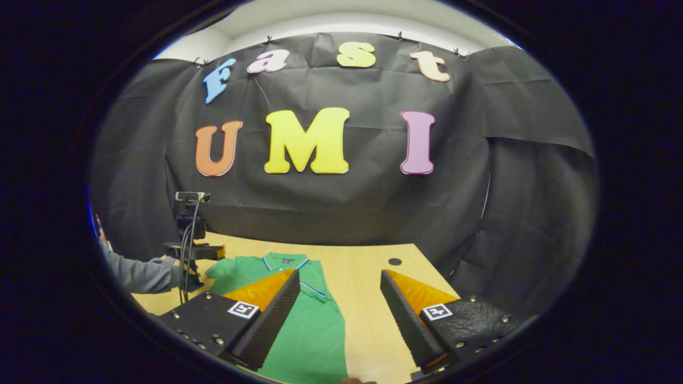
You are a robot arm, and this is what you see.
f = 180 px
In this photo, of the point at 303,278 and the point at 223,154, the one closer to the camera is the point at 303,278.
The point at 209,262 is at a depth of 49 centimeters.
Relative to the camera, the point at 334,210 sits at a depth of 71 centimeters.
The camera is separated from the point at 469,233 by 72 centimeters.
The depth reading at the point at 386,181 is 68 centimeters.
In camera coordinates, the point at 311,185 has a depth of 69 centimeters.
